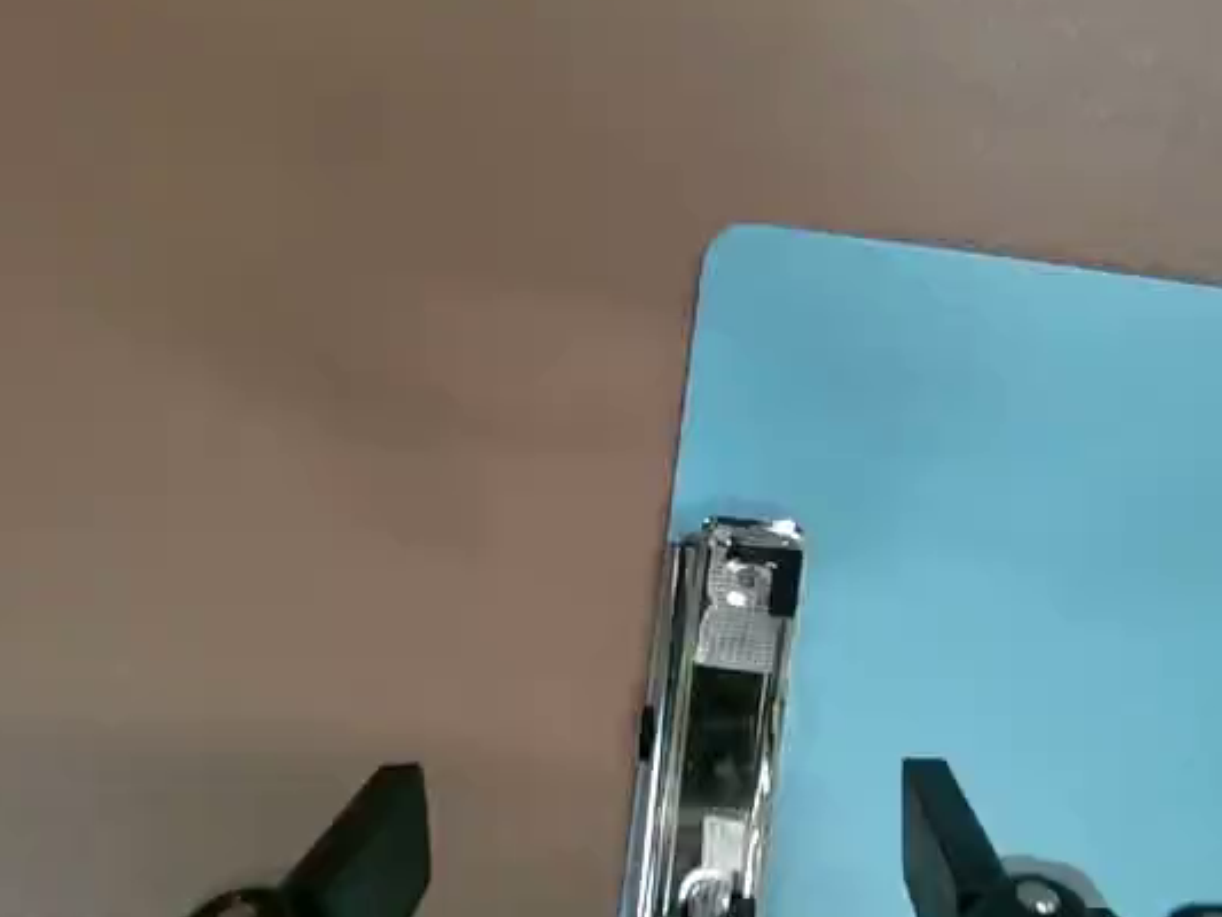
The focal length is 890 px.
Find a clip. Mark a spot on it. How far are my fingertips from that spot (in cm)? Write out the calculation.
Where the fingertips would meet: pixel (671, 773), depth: about 15.6 cm
Clip: pixel (725, 741), depth: about 19.1 cm
Forward = object depth - fingertip depth = 19.1 - 15.6 = 3.5 cm
Right of the fingertips: about 1.0 cm
Down from the fingertips: about 0.6 cm
Straight-line distance = sqrt(forward^2 + right^2 + down^2) = sqrt(3.5^2 + 1.0^2 + 0.6^2) = 3.7 cm
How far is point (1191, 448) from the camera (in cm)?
19.1
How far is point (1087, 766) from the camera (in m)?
0.196
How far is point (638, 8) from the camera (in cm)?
18.2
